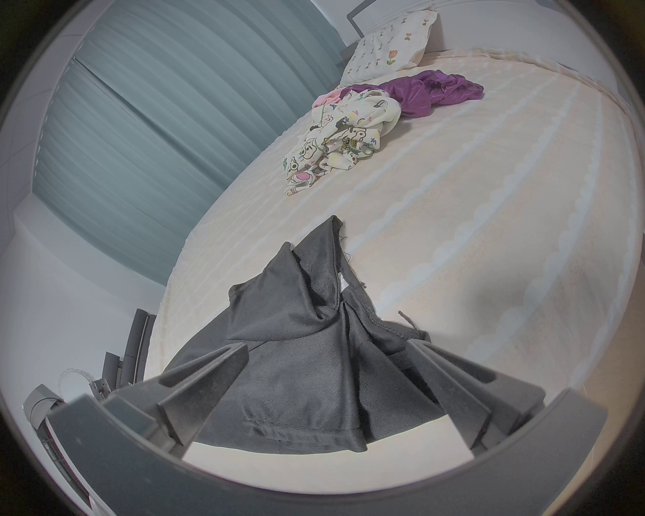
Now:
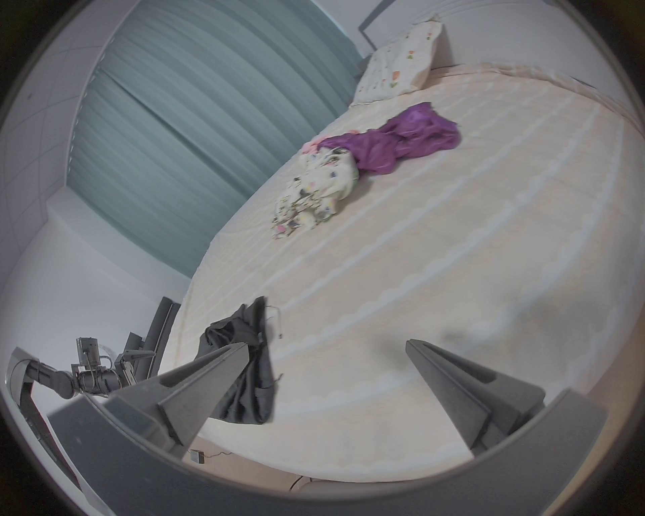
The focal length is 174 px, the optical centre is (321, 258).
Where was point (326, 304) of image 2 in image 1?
[425, 223]
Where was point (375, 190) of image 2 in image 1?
[418, 127]
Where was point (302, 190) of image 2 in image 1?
[341, 121]
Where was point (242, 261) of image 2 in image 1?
[239, 234]
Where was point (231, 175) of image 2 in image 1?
[207, 165]
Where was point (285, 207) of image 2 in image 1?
[312, 146]
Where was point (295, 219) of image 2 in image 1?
[322, 164]
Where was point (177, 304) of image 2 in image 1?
[153, 316]
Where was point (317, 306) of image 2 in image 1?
[411, 229]
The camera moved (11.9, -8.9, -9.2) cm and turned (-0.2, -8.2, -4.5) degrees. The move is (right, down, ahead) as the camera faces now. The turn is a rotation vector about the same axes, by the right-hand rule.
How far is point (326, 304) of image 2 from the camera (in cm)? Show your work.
Same point in image 1: (425, 223)
Lens distortion: too large to triangulate
Depth by eye ≈ 23.0 cm
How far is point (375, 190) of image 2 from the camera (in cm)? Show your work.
Same point in image 1: (418, 127)
Lens distortion: too large to triangulate
Depth by eye ≈ 29.6 cm
